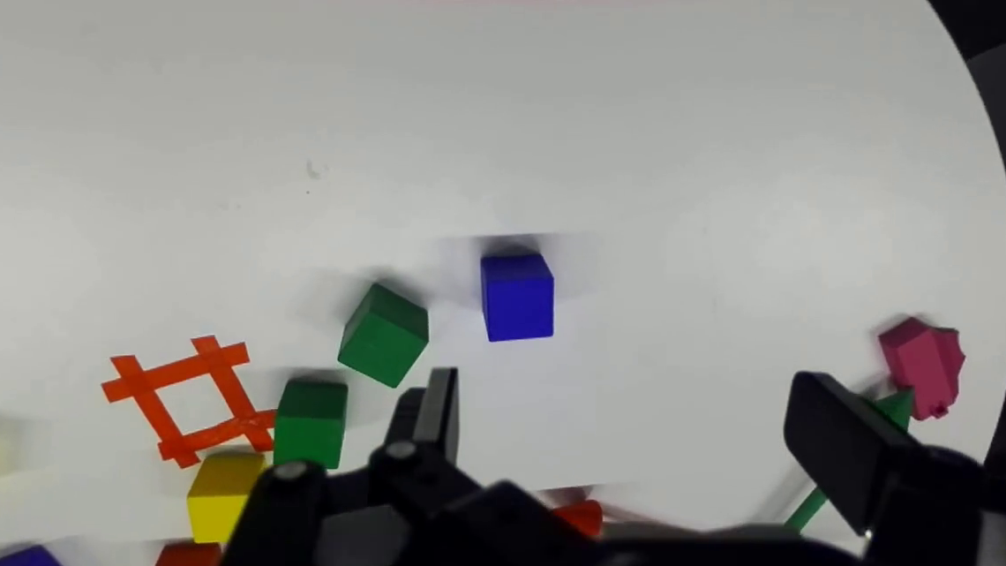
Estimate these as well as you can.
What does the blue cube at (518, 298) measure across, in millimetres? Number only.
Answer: 52
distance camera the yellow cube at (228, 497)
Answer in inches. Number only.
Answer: 18.8
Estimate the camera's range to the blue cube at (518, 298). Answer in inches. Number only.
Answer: 17.3
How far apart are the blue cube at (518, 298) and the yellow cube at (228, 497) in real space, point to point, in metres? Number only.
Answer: 0.279
